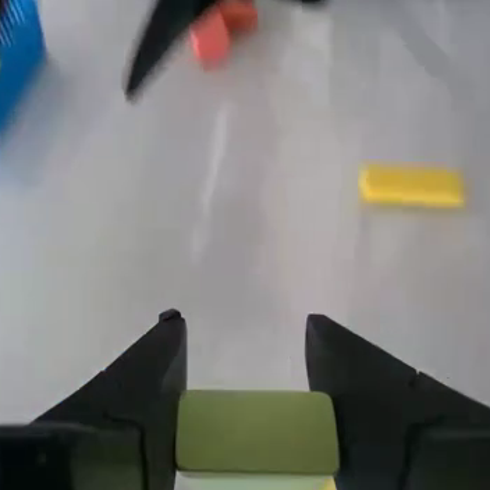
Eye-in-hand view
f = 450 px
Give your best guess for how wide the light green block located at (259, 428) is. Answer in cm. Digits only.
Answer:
1.4
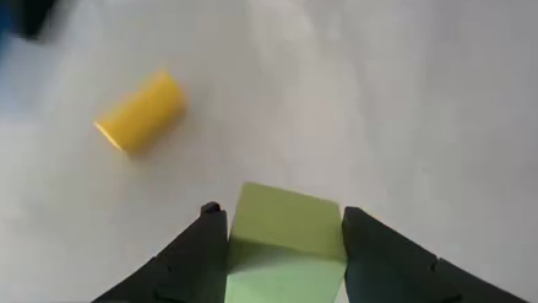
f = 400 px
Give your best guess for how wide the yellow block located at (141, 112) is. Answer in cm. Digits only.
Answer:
3.6
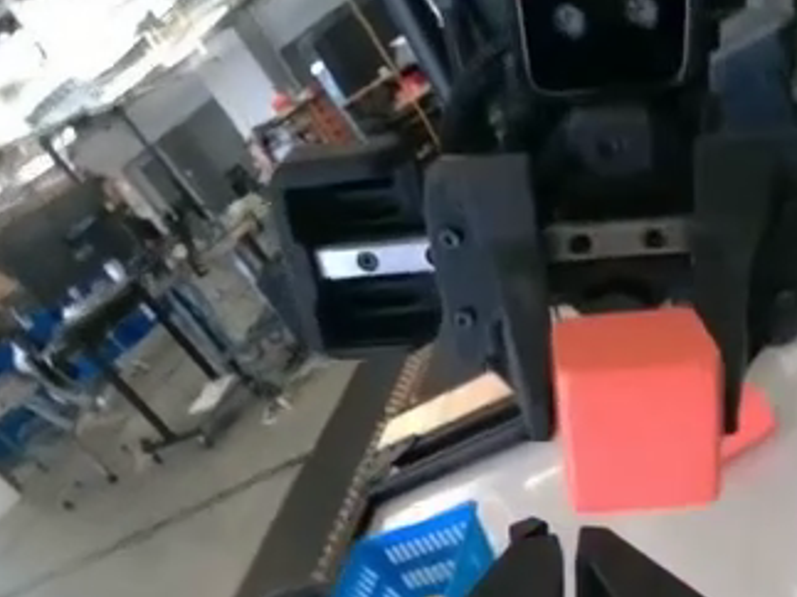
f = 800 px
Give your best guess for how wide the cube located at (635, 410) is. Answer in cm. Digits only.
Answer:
2.9
